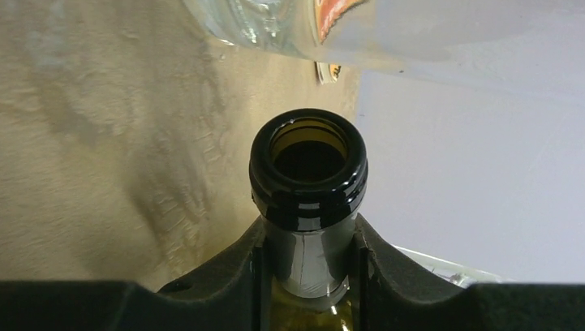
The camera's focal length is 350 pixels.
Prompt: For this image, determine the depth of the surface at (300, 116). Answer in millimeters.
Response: Around 101 millimeters

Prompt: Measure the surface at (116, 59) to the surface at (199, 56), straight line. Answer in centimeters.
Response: Around 3.8 centimeters

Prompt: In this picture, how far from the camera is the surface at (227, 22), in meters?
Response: Around 0.120 meters

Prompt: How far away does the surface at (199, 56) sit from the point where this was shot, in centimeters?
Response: Around 13.2 centimeters

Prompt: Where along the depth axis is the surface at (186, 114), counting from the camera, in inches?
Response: Around 5.2 inches

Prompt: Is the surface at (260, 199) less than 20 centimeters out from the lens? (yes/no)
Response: Yes

